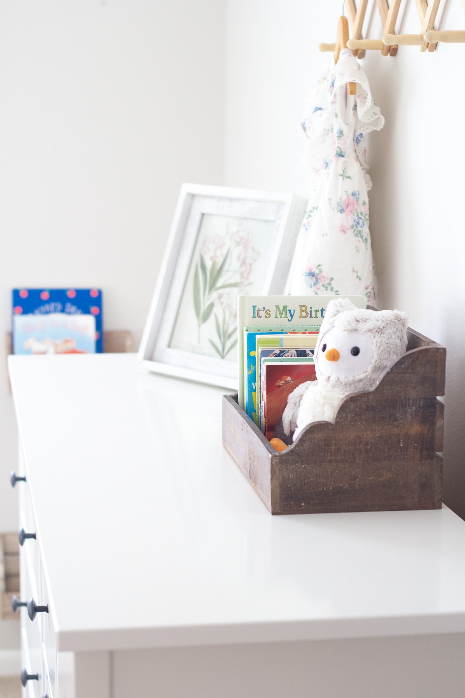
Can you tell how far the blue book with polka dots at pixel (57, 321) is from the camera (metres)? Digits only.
3.22
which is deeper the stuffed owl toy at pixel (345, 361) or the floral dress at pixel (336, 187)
floral dress
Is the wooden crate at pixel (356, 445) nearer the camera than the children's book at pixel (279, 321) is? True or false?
True.
